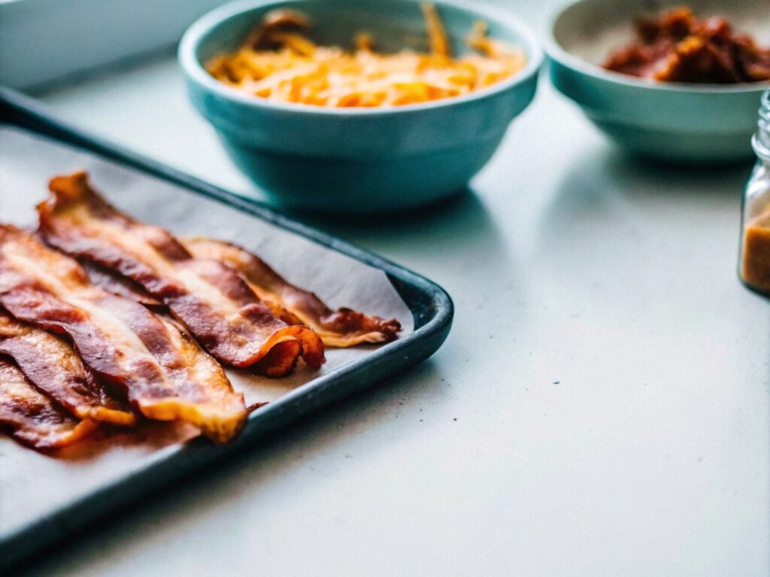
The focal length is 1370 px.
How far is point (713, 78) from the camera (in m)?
0.722
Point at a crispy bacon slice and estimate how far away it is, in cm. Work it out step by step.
Pixel: (171, 276)
Endpoints: (50, 197), (317, 366)
Size in the image = sqrt((317 - 50)^2 + (366 - 197)^2) = 316 px
Physical size ≈ 14.0 cm
Distance = focal length * physical size / size in the image = 1370 * 14.0 / 316 = 60.7 cm
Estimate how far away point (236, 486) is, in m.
0.524
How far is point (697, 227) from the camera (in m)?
0.692
